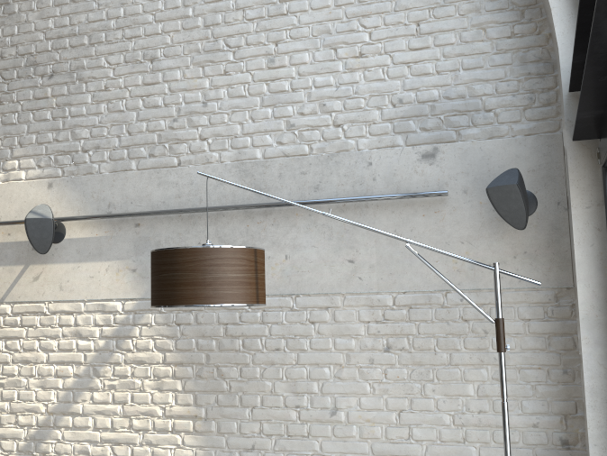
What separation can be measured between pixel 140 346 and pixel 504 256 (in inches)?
84.3

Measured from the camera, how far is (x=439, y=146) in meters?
4.33

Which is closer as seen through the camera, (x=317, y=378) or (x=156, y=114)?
(x=317, y=378)

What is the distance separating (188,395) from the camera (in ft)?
15.1

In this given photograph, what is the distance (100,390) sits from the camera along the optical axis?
15.6ft

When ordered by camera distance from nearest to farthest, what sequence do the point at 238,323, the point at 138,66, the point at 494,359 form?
the point at 494,359, the point at 238,323, the point at 138,66

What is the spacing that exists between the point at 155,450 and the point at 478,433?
1828 mm

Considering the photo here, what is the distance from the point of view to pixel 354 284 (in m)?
4.39

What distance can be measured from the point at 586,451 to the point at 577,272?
895 millimetres

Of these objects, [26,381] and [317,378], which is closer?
[317,378]

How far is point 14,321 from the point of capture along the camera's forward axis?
4.97 meters

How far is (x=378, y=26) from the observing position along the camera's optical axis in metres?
4.49

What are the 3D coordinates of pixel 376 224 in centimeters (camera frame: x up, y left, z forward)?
(2, -40, 438)

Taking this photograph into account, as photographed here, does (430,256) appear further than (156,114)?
No

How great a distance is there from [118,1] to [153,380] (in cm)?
239

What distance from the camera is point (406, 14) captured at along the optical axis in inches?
175

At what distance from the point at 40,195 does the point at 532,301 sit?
3.03 m

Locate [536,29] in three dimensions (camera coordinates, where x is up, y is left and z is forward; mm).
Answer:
(1039, -1212, 4245)

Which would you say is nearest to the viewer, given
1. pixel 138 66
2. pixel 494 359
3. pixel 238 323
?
pixel 494 359

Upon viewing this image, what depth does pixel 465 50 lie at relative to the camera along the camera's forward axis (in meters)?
4.34

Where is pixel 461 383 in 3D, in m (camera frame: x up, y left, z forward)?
(-0.80, -0.81, 4.19)

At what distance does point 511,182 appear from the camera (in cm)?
389

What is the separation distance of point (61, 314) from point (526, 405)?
9.03 feet
